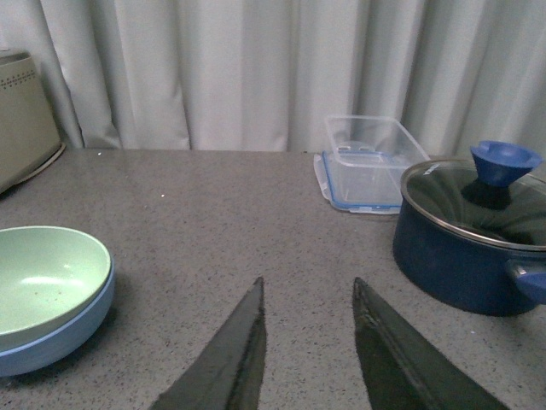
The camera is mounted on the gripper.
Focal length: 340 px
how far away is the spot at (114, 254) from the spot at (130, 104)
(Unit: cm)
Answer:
36.0 centimeters.
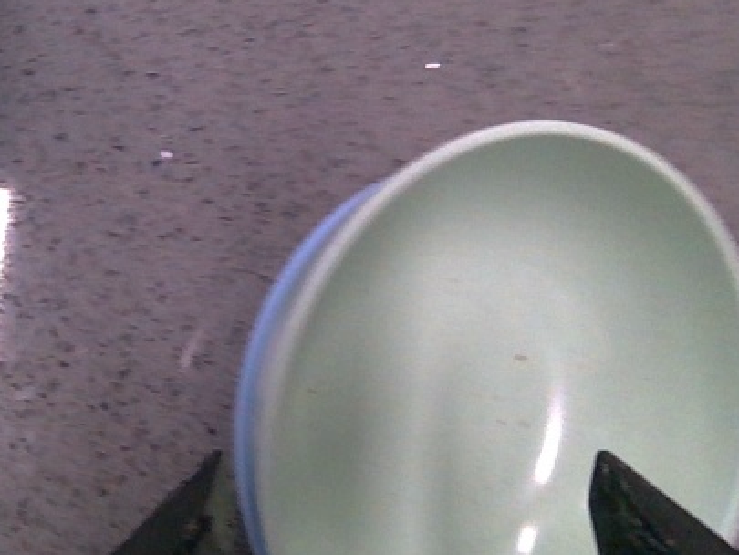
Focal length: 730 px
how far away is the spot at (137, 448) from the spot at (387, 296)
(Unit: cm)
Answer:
8.1 centimeters.
